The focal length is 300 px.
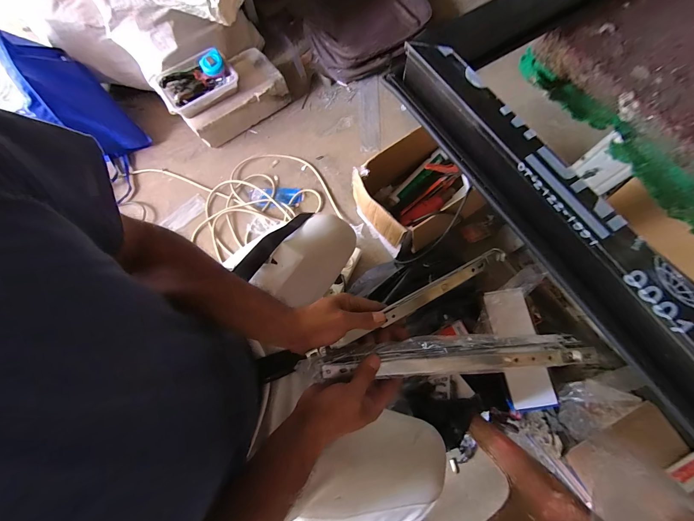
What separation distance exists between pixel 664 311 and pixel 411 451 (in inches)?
15.92

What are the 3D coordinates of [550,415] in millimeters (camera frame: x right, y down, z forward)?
(490, 374, 726)

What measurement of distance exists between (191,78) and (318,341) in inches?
37.89

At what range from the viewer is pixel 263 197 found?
947mm

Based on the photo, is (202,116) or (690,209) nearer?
(690,209)

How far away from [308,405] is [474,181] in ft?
1.01

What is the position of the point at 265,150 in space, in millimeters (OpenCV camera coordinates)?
(-276, -370, 1009)

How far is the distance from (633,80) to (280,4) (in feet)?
4.10

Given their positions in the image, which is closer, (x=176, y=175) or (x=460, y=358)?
(x=460, y=358)

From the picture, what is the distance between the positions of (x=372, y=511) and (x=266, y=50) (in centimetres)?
137.9

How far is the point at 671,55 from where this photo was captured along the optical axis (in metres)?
0.26

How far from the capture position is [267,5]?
109.8cm

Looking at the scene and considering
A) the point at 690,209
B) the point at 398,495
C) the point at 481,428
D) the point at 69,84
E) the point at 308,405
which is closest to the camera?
the point at 690,209

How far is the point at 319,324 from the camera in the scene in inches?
14.41

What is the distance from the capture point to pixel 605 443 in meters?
0.67

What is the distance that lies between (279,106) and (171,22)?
365 millimetres

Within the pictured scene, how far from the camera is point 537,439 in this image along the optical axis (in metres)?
0.71

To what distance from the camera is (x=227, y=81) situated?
0.92 meters

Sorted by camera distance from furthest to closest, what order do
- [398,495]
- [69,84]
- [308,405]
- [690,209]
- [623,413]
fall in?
[69,84]
[623,413]
[398,495]
[308,405]
[690,209]

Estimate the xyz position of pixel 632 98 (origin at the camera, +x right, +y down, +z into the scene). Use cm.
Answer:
(24.1, -13.7, 25.4)

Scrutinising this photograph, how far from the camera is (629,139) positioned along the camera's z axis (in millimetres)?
275

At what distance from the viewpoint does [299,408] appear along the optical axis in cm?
37.1

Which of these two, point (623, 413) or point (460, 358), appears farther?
point (623, 413)
